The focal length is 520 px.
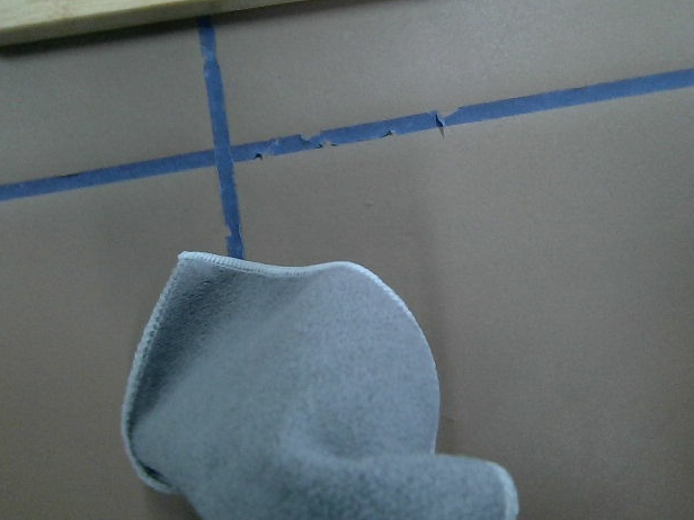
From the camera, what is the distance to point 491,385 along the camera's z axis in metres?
0.286

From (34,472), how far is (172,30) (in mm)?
276

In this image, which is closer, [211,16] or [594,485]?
[594,485]

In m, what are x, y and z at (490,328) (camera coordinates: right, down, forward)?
(0.079, 0.038, 0.287)

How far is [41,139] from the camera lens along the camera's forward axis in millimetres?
319

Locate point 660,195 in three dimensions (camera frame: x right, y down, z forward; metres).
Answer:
(0.171, -0.035, 0.282)

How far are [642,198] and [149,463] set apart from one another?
30.1 cm

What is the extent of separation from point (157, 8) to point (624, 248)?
298mm

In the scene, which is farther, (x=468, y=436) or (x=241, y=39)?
(x=241, y=39)

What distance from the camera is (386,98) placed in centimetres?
30.0

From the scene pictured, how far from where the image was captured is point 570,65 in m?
0.291

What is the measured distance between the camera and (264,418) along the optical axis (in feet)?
0.554

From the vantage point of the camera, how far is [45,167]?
0.318 meters

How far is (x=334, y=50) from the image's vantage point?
30.4 cm

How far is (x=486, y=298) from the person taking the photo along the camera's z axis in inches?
11.36

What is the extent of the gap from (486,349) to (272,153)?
16.5cm

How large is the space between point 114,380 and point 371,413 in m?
0.202

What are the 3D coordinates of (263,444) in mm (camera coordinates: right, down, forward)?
(-26, 57, 162)

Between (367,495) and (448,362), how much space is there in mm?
161

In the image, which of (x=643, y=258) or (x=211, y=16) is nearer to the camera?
(x=643, y=258)

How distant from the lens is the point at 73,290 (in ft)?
1.022
